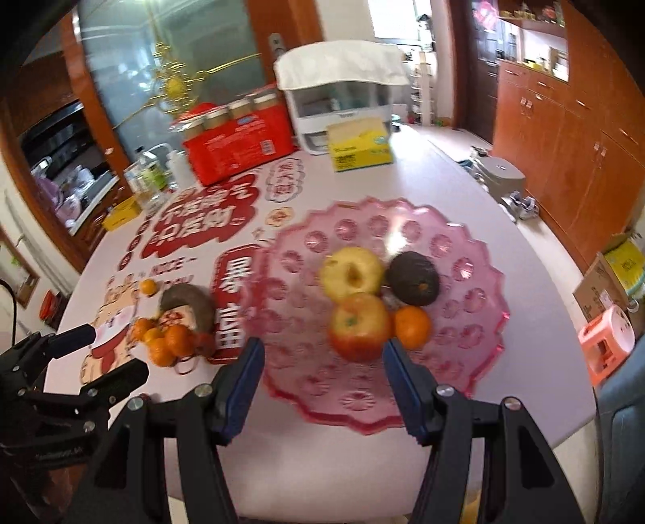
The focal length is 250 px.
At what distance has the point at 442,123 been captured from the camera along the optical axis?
2457 mm

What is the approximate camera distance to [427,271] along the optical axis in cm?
22.7

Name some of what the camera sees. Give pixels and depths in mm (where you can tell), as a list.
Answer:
- red apple (358, 327): 214 mm
- yellow apple (350, 274): 261 mm
- pink scalloped plate (479, 258): 230 mm
- dark avocado (410, 277): 230 mm
- orange (410, 327): 224 mm
- pink stool (608, 346)

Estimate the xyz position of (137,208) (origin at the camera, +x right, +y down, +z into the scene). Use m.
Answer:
(-0.629, -0.235, 0.637)

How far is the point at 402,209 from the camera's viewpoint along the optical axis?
30.1 cm

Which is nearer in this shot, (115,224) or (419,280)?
(419,280)

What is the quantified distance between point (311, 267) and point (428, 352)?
6.78 inches

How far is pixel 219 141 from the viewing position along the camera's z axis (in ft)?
1.73

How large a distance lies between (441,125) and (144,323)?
11.365 ft

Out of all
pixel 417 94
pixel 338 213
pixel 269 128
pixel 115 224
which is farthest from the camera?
pixel 417 94

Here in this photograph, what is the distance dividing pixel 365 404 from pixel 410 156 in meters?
0.54

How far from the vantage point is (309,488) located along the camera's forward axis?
17.5 centimetres

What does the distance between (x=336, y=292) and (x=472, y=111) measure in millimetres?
3230

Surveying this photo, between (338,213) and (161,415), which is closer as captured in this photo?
(161,415)

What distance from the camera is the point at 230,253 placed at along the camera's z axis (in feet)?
1.32

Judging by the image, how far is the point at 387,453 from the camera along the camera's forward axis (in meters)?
0.19

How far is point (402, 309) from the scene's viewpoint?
0.24 meters

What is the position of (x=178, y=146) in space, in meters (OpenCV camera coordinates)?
(-0.506, -0.458, 0.665)
